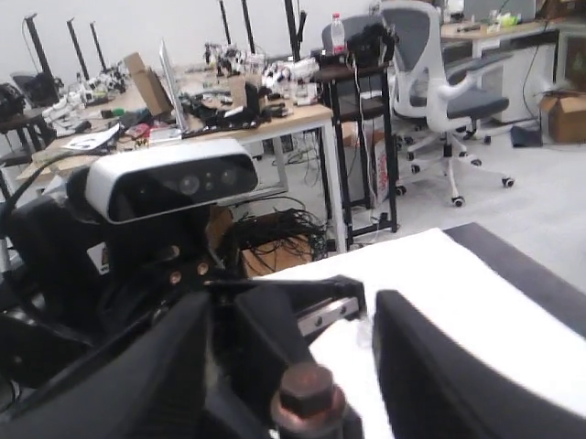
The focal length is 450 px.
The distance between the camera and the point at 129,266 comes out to 20.7 centimetres.
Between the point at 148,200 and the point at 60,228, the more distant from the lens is the point at 60,228.
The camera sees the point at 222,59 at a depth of 330.3 centimetres.
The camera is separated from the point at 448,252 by 74.4 centimetres.
